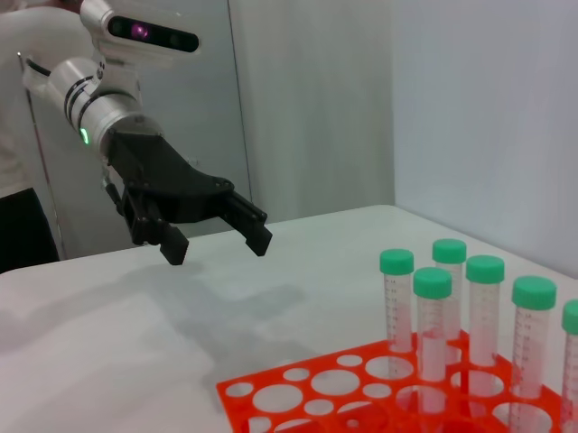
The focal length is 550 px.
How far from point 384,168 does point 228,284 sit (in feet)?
1.906

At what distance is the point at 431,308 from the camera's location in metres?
0.327

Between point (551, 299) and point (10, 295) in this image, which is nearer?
point (551, 299)

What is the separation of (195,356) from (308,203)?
110.6 centimetres

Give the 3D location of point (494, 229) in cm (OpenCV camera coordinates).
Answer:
(27.0, 1.6, 74.6)

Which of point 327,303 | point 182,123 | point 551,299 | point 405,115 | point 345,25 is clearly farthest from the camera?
point 182,123

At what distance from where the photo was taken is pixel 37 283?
686 mm

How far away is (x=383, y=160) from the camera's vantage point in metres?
1.133

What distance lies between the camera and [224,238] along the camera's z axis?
829 mm

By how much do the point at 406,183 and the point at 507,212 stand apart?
23.4 centimetres

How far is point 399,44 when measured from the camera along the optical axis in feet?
2.895

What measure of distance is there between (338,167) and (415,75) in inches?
19.83

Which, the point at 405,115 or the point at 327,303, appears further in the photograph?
the point at 405,115

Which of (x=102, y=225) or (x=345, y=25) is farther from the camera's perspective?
(x=102, y=225)

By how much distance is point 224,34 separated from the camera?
201.8cm

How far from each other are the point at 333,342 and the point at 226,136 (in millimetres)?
1702

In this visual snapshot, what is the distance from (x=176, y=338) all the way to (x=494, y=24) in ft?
1.730

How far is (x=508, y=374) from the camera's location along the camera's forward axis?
349mm

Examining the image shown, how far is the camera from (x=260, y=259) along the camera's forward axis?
0.730 m

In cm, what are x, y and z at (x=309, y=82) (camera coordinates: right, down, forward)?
(3.6, -34.8, 140.7)

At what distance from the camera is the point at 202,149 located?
2.122 m

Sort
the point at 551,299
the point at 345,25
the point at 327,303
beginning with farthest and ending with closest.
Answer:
the point at 345,25 → the point at 327,303 → the point at 551,299

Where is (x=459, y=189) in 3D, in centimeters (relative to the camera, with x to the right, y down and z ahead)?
(24.0, -4.1, 80.2)
